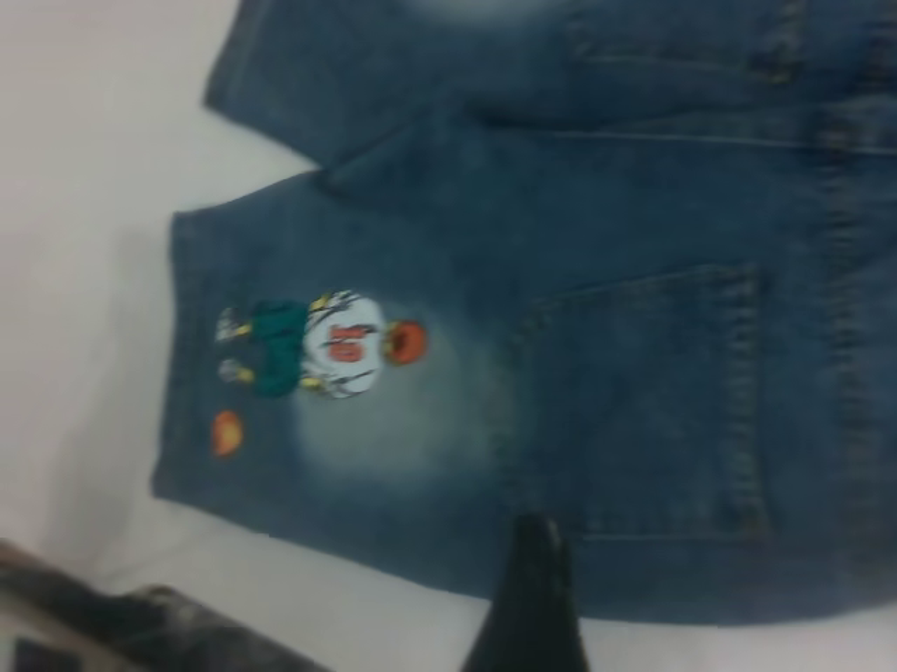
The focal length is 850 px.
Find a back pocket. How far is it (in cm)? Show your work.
Location: (637, 384)
Edges: (628, 282), (639, 538)
Size in pixels = sqrt((639 - 628)^2 + (538 - 282)^2) = 256 px
Actual size ≈ 11.4 cm
Depth = focal length * actual size / size in pixels = 850 * 11.4 / 256 = 37.9 cm
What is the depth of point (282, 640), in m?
0.48
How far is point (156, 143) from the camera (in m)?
0.60
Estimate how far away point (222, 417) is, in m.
0.53
